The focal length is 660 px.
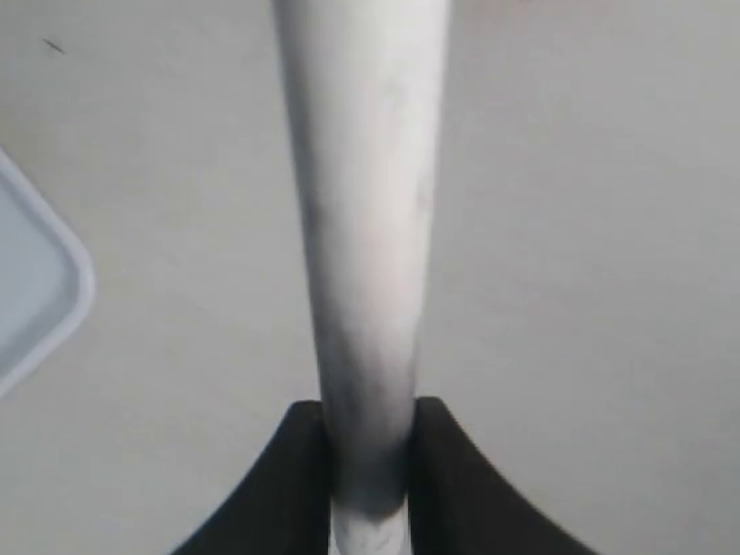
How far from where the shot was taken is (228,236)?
29.5 centimetres

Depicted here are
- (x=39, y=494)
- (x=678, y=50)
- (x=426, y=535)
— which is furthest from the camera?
(x=39, y=494)

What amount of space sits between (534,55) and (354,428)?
205mm

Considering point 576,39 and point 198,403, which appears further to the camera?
point 198,403

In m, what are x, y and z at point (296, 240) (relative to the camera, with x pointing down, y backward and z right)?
(-0.016, -0.292, -0.033)

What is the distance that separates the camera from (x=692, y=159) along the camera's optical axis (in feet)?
0.861

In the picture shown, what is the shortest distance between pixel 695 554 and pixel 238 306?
0.757 ft

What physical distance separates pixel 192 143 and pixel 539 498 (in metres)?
0.221

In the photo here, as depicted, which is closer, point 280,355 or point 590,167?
point 590,167

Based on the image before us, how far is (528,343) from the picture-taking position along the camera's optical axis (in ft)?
0.944

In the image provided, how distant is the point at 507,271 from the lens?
282mm

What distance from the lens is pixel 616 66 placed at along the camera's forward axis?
257 millimetres

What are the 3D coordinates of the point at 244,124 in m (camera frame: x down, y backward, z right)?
(-0.066, -0.282, -0.054)

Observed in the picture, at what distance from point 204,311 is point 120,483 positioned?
101 mm

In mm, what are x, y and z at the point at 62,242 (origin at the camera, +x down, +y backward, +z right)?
(-16, -305, -143)

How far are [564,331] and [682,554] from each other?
0.113 m

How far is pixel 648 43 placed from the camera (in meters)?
0.254

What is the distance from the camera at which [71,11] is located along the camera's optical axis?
0.280m

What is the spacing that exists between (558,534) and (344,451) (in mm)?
39

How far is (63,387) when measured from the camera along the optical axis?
1.054ft

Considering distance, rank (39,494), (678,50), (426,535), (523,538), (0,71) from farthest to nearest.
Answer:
(39,494), (0,71), (678,50), (426,535), (523,538)

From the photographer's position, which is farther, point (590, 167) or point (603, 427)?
point (603, 427)

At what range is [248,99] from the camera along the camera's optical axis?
0.917 feet
